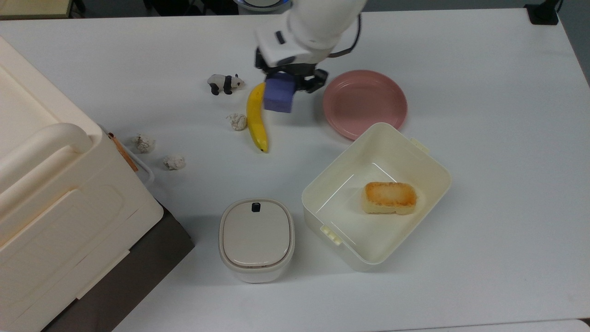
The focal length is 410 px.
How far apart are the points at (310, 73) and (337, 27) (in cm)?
18.0
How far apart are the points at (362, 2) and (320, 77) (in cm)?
22.9
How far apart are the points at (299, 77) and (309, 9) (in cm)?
21.0
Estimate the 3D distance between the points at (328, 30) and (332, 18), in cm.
2.8
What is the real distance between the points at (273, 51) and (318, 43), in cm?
6.9
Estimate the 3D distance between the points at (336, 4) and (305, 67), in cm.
17.4
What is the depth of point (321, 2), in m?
0.533
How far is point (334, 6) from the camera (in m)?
0.529
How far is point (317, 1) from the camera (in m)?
0.536
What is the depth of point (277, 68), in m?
0.756
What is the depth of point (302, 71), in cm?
70.7
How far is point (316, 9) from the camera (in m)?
0.547
